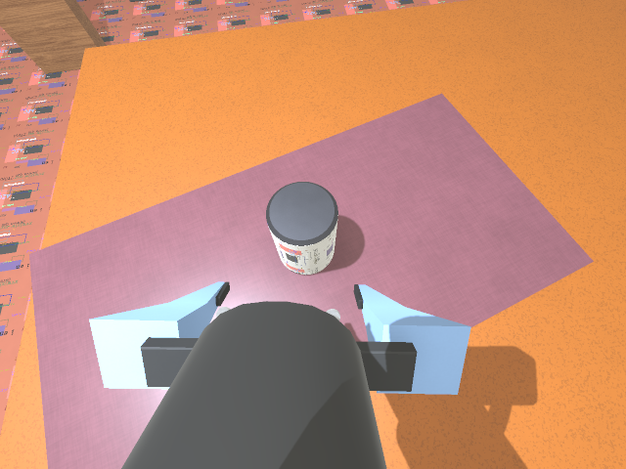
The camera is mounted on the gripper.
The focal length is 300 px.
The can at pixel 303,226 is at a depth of 295 millimeters.
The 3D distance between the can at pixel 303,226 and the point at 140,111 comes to 411 millimeters.
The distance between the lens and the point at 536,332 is 355 millimeters.
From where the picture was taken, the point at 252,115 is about 502 millimeters away.
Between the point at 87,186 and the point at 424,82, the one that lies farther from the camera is the point at 424,82.
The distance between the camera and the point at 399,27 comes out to 585 millimeters.
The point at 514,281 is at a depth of 379 millimeters.
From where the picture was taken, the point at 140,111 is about 512 millimeters away.
